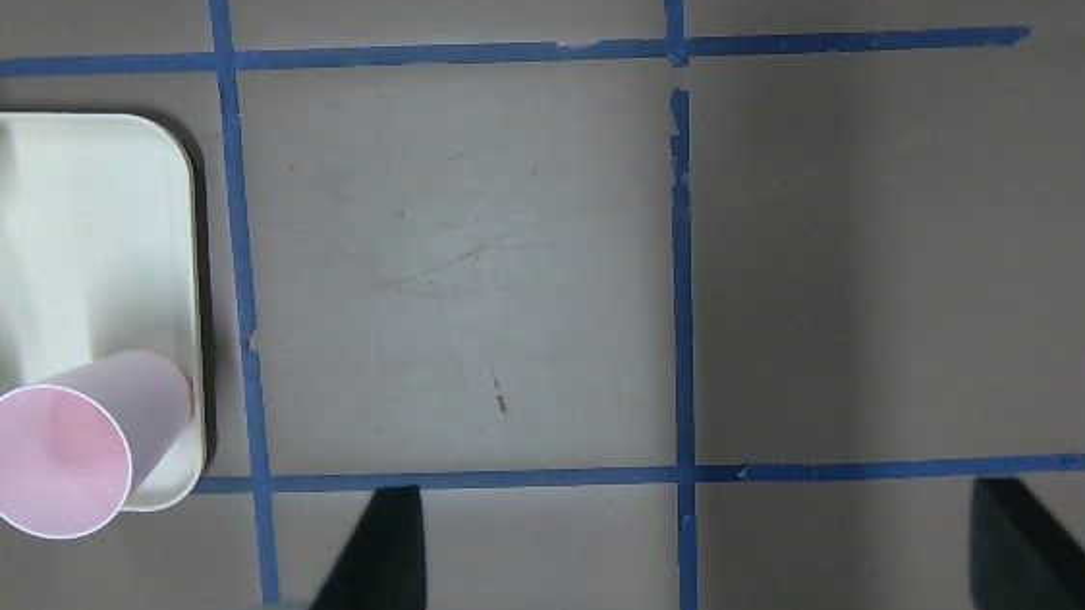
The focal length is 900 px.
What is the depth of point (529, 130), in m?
0.484
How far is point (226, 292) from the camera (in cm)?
49.8
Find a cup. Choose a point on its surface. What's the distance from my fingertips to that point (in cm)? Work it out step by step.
Where the fingertips would meet: at (692, 500), depth ≈ 16.0 cm
Cup: at (87, 431), depth ≈ 47.9 cm
Forward = object depth - fingertip depth = 47.9 - 16.0 = 31.9 cm
Right of the fingertips ≈ -29.9 cm
Down from the fingertips ≈ 7.8 cm
Straight-line distance = √(forward² + right² + down²) = √(31.9² + (-29.9)² + 7.8²) = 44.4 cm
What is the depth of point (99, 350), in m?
0.502
